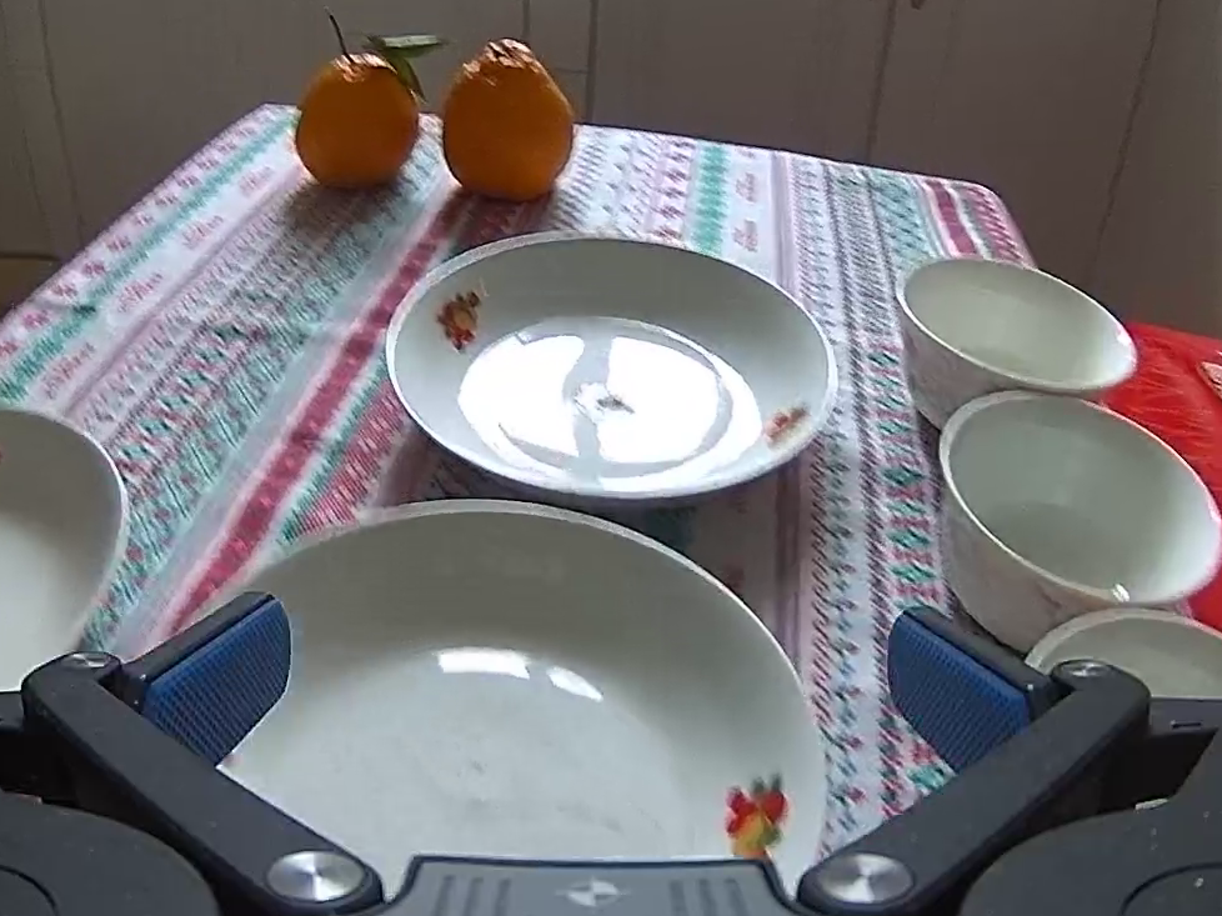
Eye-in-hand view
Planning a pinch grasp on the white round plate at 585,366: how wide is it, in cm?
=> Just about 18.1 centimetres.
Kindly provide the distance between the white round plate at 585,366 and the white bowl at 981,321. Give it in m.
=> Around 0.191 metres.
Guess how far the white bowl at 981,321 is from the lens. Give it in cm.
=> Close to 41.9 centimetres.
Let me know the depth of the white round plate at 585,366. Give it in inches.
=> I'd say 16.4 inches.
